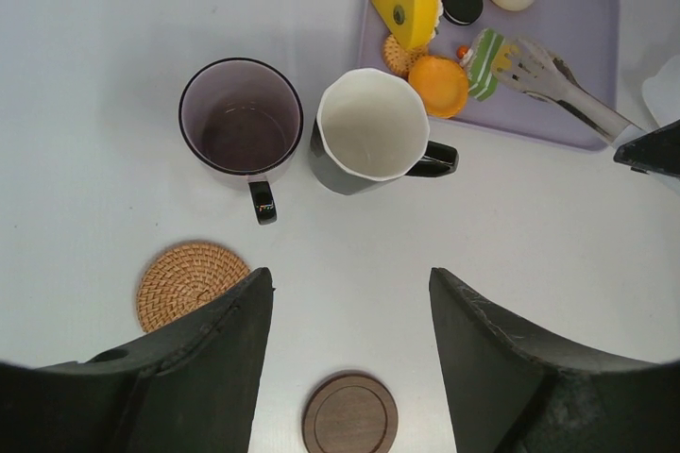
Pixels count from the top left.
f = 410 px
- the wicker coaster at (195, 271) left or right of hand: left
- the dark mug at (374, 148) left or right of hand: right
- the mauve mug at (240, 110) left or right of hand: left
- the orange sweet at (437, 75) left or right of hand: right
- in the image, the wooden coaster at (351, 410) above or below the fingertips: below
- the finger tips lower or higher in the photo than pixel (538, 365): higher
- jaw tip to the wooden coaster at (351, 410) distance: 27.0 cm
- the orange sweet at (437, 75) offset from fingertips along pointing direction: 28.7 cm
